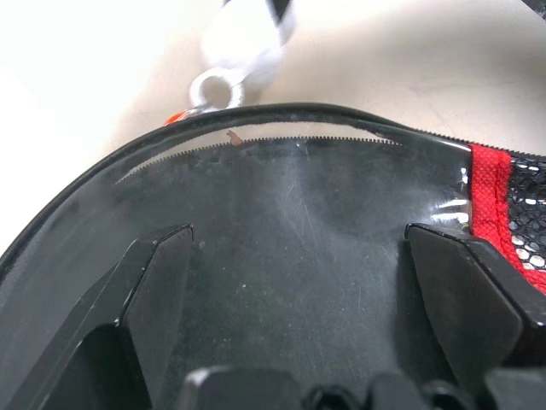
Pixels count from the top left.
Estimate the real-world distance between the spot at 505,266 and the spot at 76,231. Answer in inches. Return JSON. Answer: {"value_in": 5}
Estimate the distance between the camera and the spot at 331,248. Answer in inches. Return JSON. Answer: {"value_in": 4}
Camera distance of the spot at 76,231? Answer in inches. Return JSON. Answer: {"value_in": 4}
